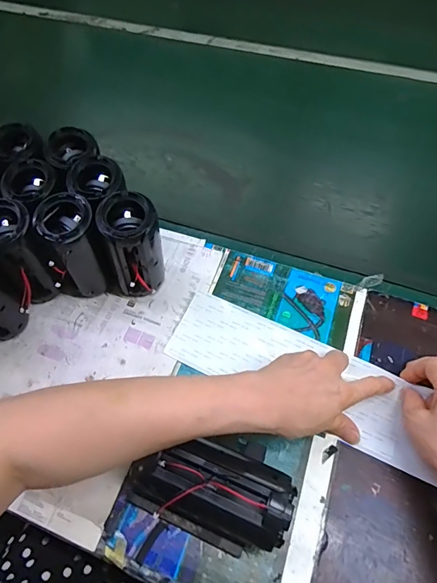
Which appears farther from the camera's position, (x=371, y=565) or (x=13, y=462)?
(x=371, y=565)

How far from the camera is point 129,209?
42.9 centimetres

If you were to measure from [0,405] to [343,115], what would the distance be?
84.6cm

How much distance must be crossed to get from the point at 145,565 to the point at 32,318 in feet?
0.998

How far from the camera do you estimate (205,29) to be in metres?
1.488

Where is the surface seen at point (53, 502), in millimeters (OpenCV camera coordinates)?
(-165, 210, 382)

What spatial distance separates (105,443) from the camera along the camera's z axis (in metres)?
0.302

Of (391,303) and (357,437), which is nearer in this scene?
(357,437)

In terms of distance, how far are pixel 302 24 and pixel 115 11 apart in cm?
73.6

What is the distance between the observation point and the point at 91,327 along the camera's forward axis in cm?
48.8

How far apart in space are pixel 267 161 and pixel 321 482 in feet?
2.228

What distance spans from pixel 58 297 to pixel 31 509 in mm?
245

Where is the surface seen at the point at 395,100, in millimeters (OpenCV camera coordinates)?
(361, -394, 837)

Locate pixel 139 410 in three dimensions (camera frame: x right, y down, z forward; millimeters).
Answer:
(-64, 95, 313)

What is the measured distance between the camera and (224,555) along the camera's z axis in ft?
1.215

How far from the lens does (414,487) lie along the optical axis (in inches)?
16.15

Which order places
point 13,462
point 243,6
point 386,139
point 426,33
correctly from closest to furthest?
point 13,462 → point 386,139 → point 426,33 → point 243,6

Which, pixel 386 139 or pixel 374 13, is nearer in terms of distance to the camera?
pixel 386 139

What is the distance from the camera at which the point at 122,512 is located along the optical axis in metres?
0.384

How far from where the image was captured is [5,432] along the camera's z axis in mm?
277

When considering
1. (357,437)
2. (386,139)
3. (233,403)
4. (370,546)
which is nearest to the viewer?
(233,403)

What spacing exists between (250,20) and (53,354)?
1.500 metres

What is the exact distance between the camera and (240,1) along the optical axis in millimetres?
1422
